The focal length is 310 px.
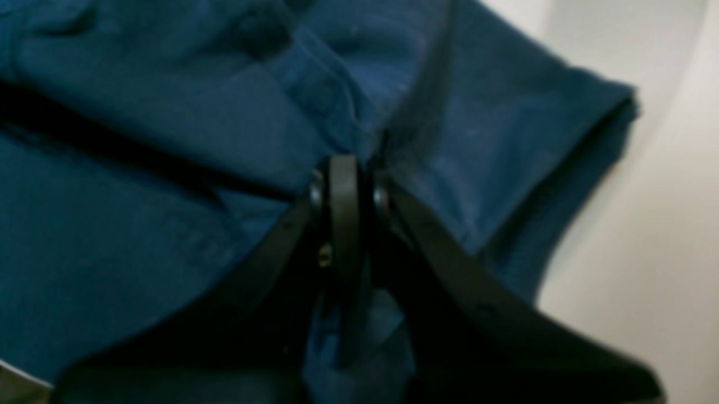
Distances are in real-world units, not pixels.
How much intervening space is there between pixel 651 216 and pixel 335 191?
0.202m

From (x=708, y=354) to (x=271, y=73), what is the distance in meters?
0.325

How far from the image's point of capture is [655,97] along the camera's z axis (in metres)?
0.177

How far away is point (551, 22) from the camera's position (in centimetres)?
15.9

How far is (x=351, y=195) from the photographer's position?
0.098 meters

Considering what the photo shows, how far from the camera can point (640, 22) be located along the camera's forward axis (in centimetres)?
17.1

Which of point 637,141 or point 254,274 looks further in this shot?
point 637,141

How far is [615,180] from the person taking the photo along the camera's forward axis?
0.175 meters

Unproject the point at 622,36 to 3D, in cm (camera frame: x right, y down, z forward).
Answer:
(14.6, -9.3, 16.9)

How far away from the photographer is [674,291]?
19.2cm

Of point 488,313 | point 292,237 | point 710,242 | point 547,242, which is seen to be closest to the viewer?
point 488,313

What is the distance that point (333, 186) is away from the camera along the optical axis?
9.8 cm

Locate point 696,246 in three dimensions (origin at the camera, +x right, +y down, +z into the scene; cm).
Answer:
(21.5, 2.8, 19.3)

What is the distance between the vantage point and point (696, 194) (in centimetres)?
19.0

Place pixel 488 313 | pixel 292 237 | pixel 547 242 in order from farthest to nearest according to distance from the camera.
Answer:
1. pixel 547 242
2. pixel 292 237
3. pixel 488 313

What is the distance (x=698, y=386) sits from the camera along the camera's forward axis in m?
0.205

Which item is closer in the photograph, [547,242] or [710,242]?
[547,242]

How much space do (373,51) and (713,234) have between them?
0.818ft

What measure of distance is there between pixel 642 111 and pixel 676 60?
0.040 meters

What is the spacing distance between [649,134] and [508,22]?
0.112 m

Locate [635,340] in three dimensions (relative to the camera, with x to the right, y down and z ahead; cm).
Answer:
(17.0, 8.5, 18.7)

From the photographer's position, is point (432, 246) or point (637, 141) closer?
point (432, 246)

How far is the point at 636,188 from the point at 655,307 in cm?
7.8
